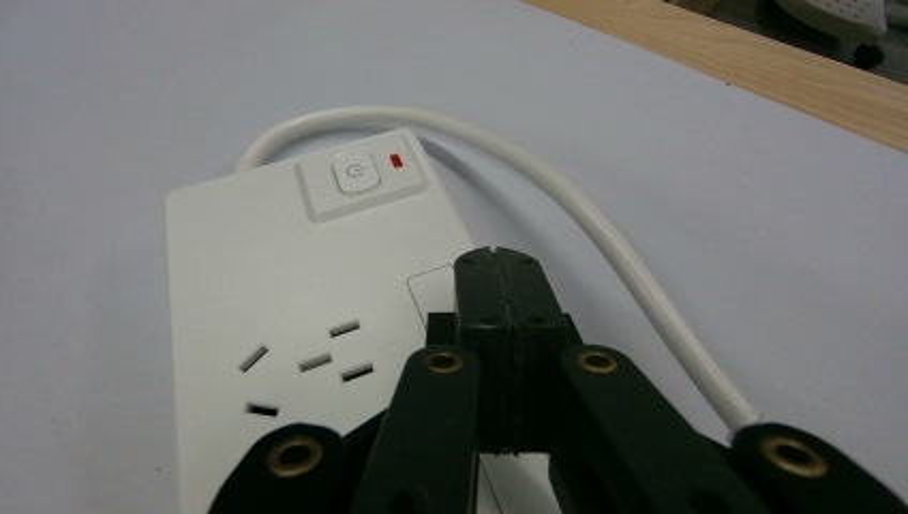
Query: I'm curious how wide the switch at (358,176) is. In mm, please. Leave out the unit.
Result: 13
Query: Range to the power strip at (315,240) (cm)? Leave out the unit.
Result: 13.6
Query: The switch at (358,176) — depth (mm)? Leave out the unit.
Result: 147
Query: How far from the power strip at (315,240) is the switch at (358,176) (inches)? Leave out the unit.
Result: 1.0
